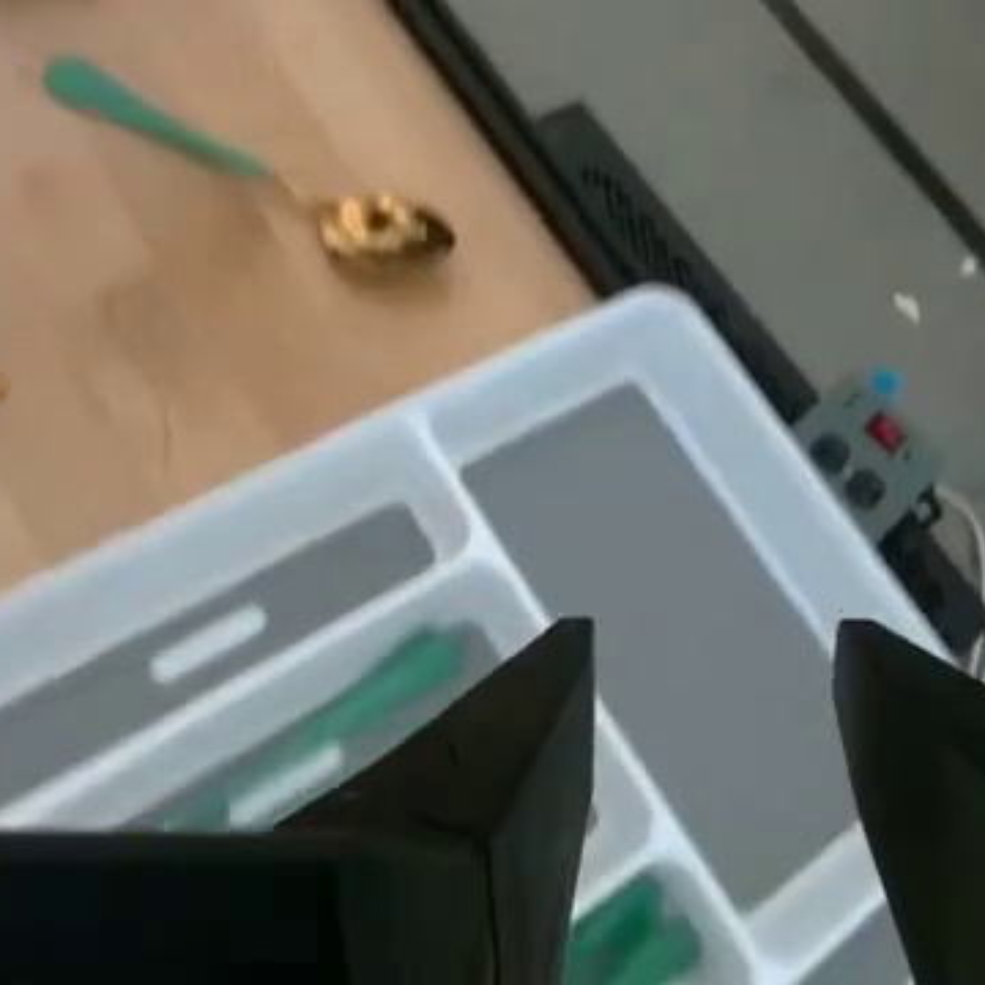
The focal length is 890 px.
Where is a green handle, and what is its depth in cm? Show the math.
Location: (80, 83)
Edge pixels: (48, 68), (266, 177)
Size in pixels = √((266 − 48)² + (177 − 68)²) = 244 px
Real size ≈ 10.8 cm
Distance = focal length × real size / size in pixels = 890 × 10.8 / 244 = 39.4 cm
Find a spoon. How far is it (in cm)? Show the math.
Location: (384, 233)
Edge pixels: (50, 91), (437, 259)
Size in pixels = √((437 − 50)² + (259 − 91)²) = 422 px
Real size ≈ 18.7 cm
Distance = focal length × real size / size in pixels = 890 × 18.7 / 422 = 39.4 cm
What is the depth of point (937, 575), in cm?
72.2
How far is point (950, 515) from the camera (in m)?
1.430
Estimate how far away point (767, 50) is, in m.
1.709
